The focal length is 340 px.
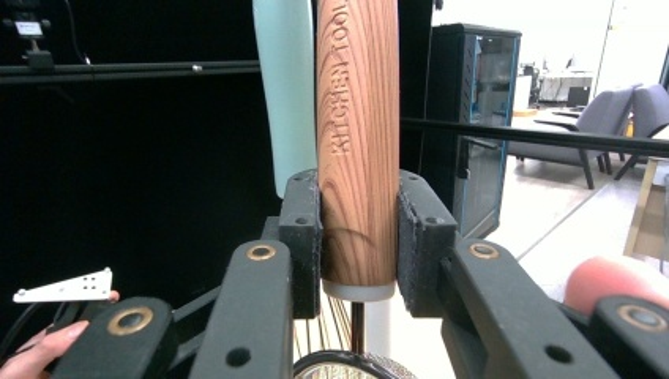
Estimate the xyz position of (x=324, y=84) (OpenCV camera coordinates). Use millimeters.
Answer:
(-3, -29, 95)

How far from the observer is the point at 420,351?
0.44m

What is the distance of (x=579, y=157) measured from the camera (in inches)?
109.81

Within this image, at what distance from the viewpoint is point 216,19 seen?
1.10 metres

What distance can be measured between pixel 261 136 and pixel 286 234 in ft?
4.18

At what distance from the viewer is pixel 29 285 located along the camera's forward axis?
959 mm

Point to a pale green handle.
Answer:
(286, 87)

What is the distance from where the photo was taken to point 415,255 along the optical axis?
7.9 cm

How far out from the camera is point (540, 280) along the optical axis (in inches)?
65.80

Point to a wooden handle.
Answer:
[357, 142]

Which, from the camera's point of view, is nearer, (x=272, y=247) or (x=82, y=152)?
(x=272, y=247)

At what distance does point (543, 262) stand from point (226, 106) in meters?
1.74

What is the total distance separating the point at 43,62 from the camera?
2.657 feet

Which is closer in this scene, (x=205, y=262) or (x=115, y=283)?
(x=115, y=283)

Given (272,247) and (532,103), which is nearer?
(272,247)

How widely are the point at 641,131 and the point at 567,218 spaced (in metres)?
1.38

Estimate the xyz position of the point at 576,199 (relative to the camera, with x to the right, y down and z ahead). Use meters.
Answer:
(1.830, 0.081, 2.561)

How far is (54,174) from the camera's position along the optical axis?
37.06 inches

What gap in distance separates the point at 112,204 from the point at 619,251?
241.2cm
